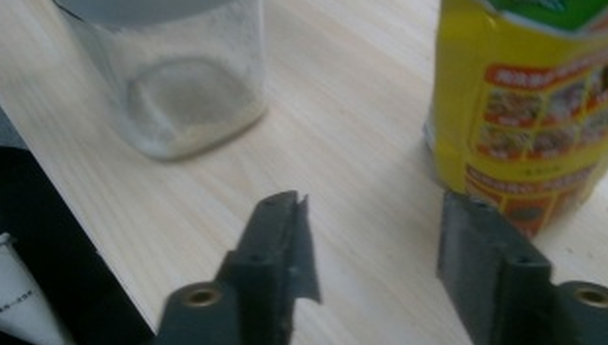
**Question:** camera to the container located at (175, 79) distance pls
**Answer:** 6.9 inches

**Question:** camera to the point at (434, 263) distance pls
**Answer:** 6.7 inches

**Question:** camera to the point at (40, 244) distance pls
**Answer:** 11.0 inches

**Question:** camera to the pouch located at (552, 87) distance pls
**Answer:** 4.3 inches

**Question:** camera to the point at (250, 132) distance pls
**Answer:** 8.5 inches

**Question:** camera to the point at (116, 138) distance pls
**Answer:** 8.3 inches

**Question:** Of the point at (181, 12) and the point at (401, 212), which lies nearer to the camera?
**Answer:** the point at (181, 12)

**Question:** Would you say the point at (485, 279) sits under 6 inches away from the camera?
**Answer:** yes

